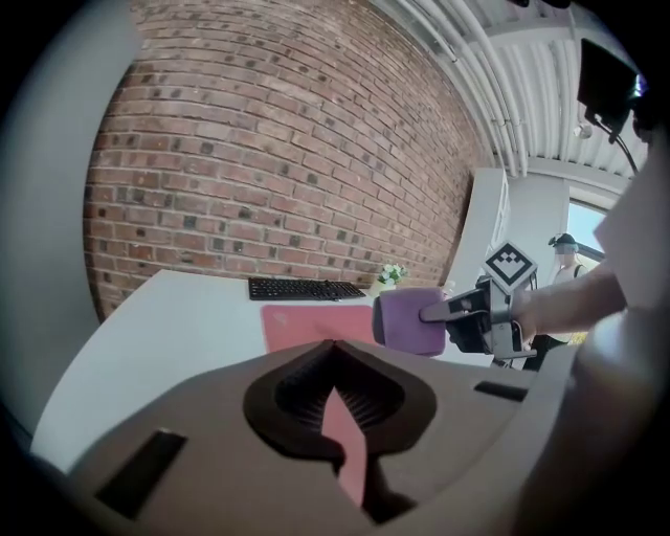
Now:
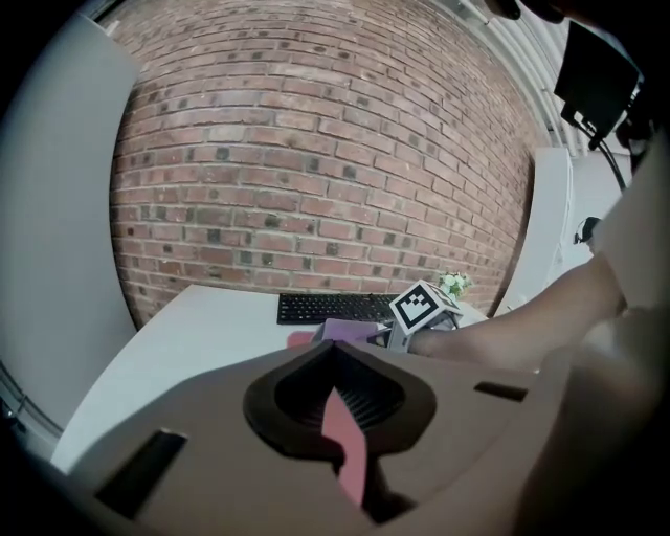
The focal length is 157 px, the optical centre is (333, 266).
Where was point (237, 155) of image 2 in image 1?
[220, 152]
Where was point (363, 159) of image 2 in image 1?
[324, 170]
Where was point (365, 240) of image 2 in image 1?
[322, 235]
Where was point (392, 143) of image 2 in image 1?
[348, 159]
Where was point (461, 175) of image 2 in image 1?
[402, 188]
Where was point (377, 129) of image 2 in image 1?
[338, 146]
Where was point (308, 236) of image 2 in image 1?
[275, 228]
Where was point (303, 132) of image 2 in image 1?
[278, 141]
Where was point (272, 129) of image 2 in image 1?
[253, 134]
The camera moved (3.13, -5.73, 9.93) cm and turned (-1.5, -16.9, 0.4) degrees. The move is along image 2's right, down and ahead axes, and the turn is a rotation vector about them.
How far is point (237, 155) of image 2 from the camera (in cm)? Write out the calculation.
Match in image 1: (220, 152)
Lens distortion: too large to triangulate
Depth by eye ≈ 33.7 cm
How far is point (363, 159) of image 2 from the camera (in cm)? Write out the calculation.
Match in image 1: (324, 170)
Lens distortion: too large to triangulate
Depth by eye ≈ 41.2 cm
